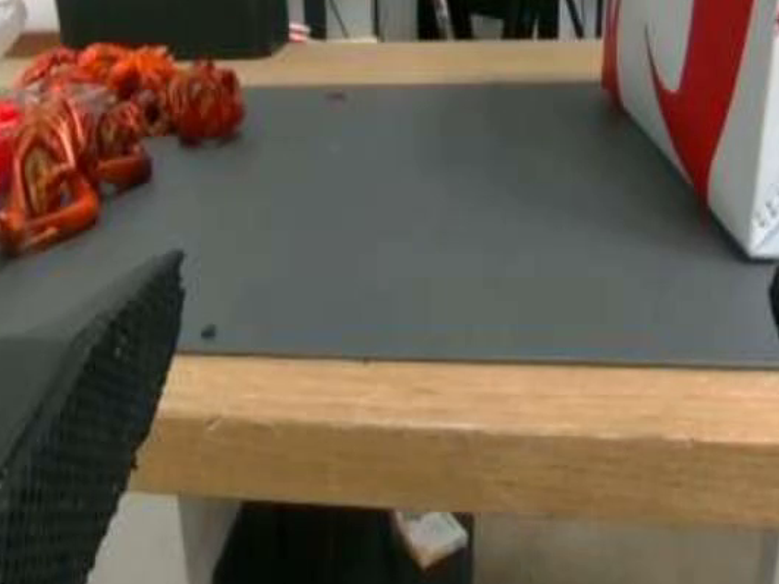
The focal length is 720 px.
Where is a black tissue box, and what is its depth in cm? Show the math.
Location: (214, 9)
Edges: (57, 8), (286, 8)
Apparent span = 286 - 57 = 229 px
True span ≈ 23.9 cm
Distance from the camera = focal length × true span / apparent span = 720 × 23.9 / 229 = 75.1 cm
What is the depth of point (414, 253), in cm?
30.2
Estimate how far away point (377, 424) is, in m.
0.202
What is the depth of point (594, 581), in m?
1.269
